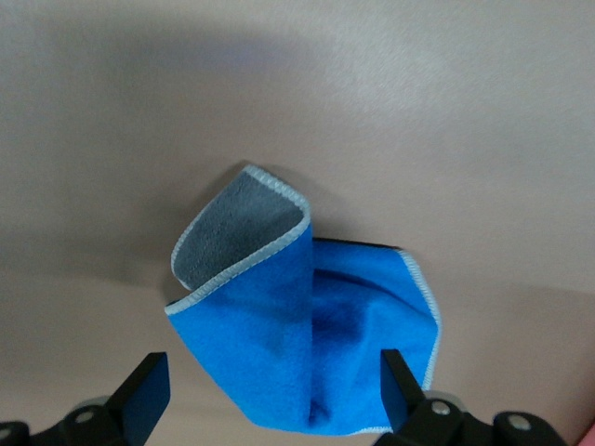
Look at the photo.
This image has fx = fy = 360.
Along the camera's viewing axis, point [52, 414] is 26 centimetres out.
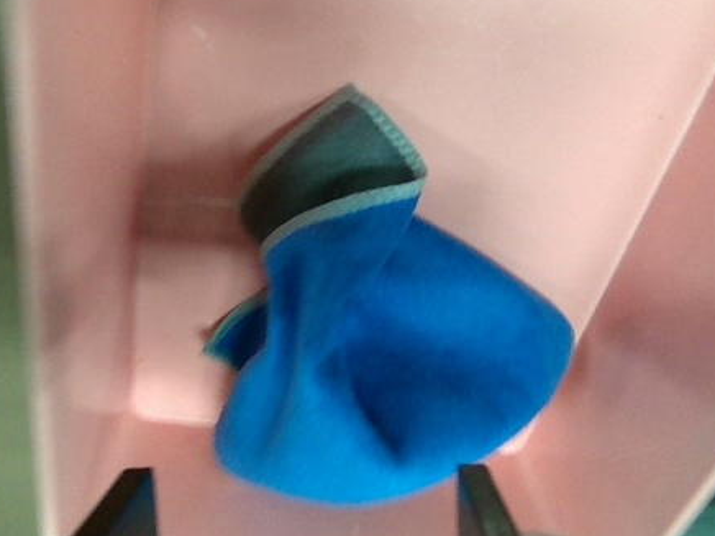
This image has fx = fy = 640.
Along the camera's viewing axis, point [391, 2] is 23 centimetres out.
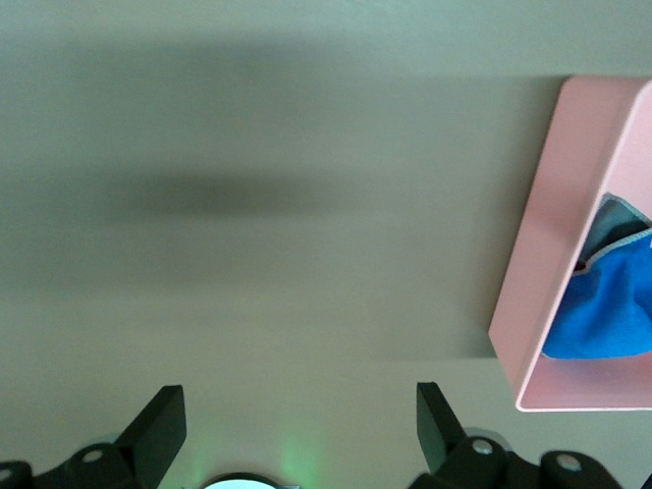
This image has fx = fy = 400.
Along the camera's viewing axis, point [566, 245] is 32 centimetres out.
